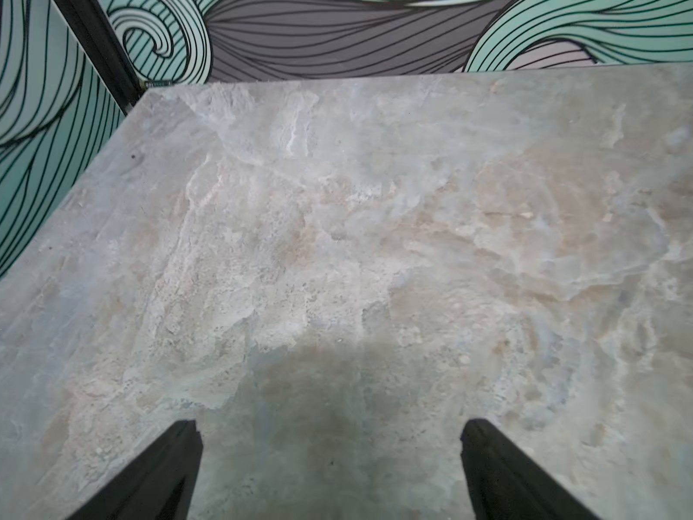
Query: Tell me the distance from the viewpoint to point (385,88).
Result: 13.2 inches
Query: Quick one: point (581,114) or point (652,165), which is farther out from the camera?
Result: Point (581,114)
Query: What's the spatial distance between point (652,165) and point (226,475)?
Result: 14.7 inches
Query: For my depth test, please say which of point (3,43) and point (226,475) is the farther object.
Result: Point (3,43)
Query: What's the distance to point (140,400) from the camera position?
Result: 6.4 inches
